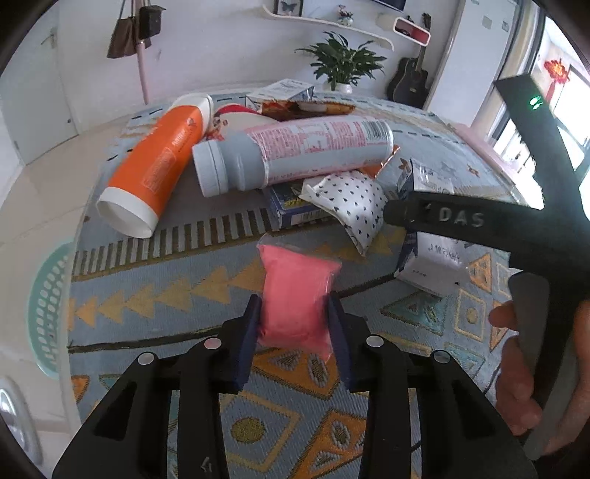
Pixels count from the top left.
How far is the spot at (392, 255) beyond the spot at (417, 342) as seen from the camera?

1.6in

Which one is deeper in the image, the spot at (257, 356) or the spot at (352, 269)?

the spot at (352, 269)

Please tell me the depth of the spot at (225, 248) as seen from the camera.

6.3in

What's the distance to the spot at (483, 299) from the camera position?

6.4in

